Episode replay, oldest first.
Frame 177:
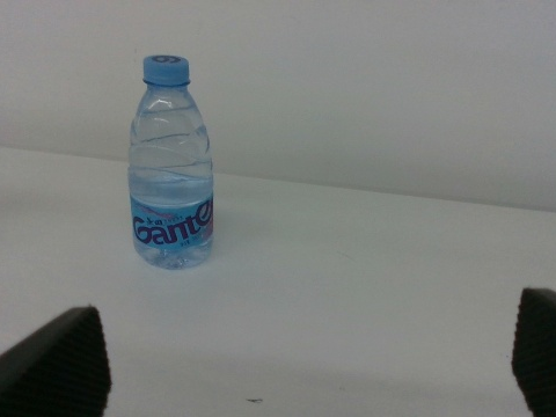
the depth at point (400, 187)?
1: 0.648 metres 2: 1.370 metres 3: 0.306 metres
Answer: 1
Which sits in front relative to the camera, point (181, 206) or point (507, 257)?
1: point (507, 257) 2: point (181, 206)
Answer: 2
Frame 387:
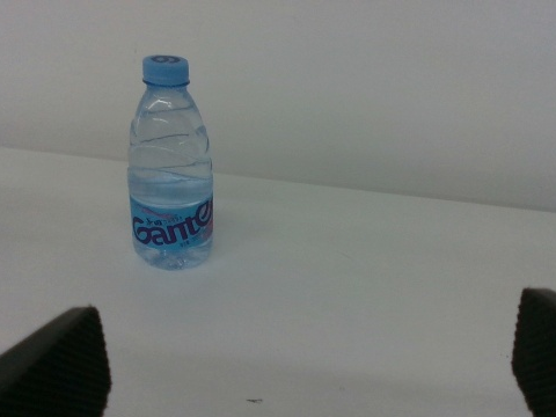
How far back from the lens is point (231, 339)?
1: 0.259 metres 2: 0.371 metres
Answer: 2
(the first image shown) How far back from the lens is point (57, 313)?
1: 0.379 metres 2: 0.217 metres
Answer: 1
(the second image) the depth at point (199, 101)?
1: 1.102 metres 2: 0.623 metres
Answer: 2
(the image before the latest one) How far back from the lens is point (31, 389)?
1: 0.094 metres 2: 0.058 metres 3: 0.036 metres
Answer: 1
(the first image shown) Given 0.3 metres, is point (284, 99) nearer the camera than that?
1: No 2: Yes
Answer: 1
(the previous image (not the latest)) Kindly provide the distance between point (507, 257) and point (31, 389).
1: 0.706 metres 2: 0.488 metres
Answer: 2
